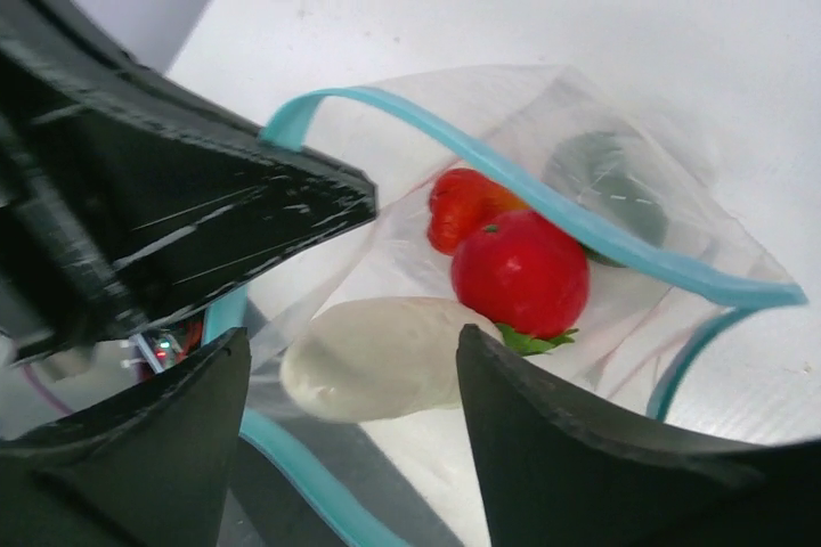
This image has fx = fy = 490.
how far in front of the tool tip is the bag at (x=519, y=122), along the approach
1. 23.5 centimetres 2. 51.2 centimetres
1.
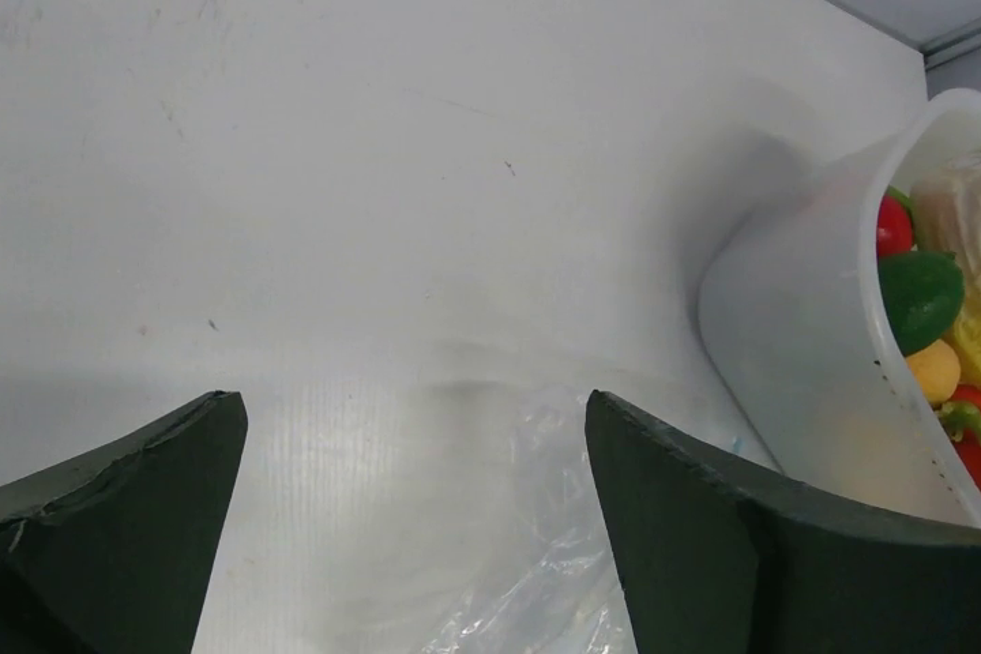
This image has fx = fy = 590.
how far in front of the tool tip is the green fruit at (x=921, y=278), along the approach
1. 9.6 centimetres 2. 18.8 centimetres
2.
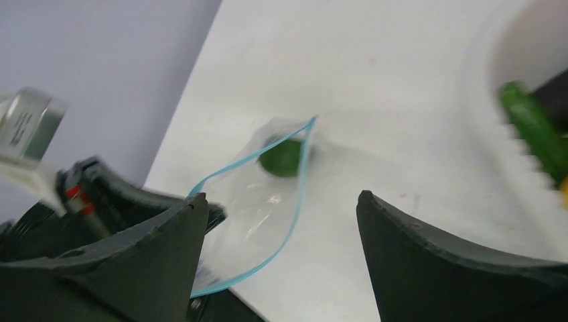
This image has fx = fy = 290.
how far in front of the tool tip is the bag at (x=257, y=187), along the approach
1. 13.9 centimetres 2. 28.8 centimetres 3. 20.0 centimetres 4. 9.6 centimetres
3.
